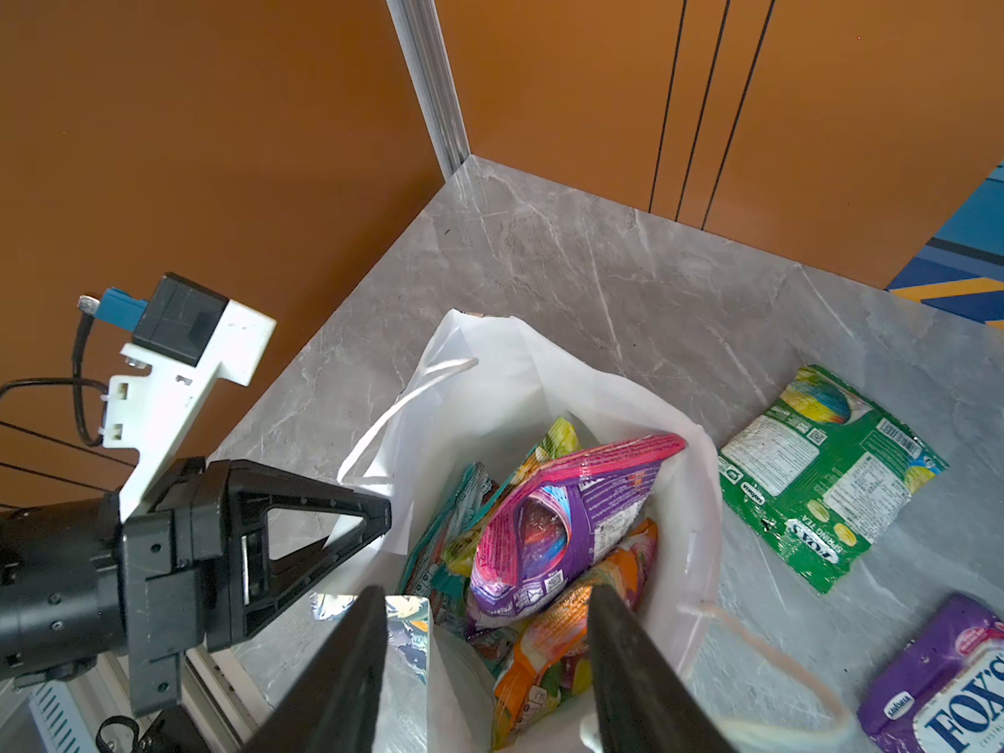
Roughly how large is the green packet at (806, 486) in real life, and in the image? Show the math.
Physical size ≈ 16.0 cm
Edges: (760, 535), (882, 408)
Size in pixels = sqrt((882 - 760)^2 + (535 - 408)^2) = 176 px
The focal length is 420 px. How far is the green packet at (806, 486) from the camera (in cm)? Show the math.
Distance = focal length * physical size / size in pixels = 420 * 16.0 / 176 = 38.2 cm
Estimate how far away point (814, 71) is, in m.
0.372
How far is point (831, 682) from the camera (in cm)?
34.0
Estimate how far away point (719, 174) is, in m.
0.493
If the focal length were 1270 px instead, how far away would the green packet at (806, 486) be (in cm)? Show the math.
Distance = focal length * physical size / size in pixels = 1270 * 16.0 / 176 = 115.5 cm
